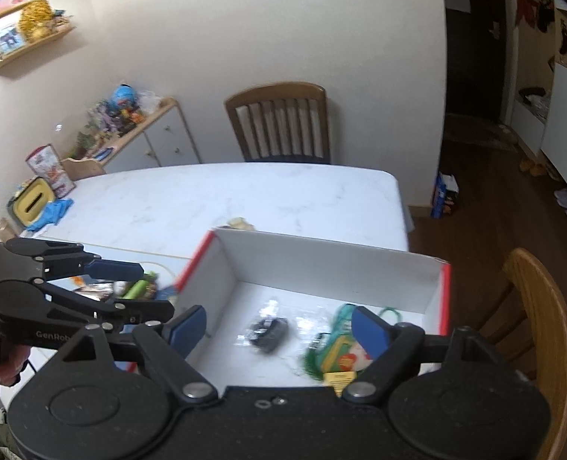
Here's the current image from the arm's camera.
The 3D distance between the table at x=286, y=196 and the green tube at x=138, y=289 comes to 0.327 m.
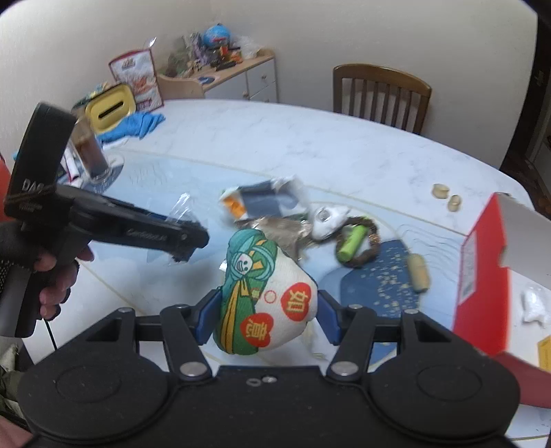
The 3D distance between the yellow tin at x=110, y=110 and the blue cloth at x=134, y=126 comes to 0.133 m.
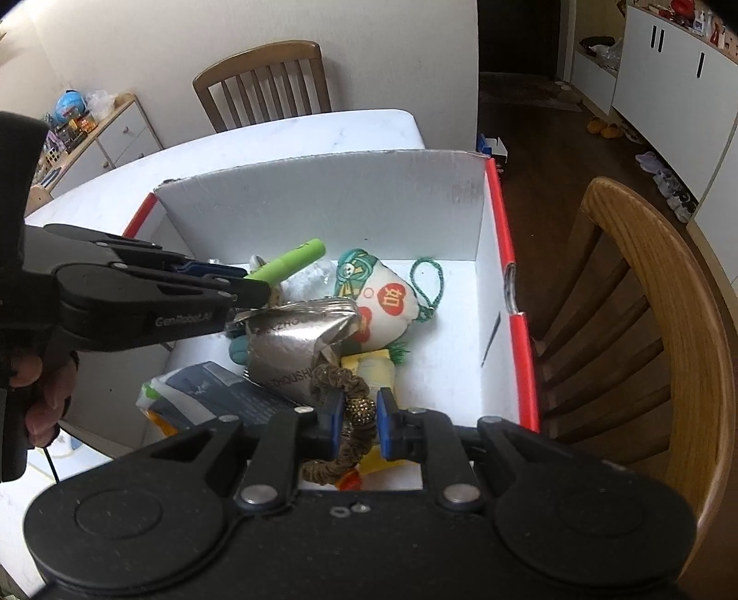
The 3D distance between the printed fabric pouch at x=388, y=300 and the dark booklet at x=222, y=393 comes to 0.130 m.
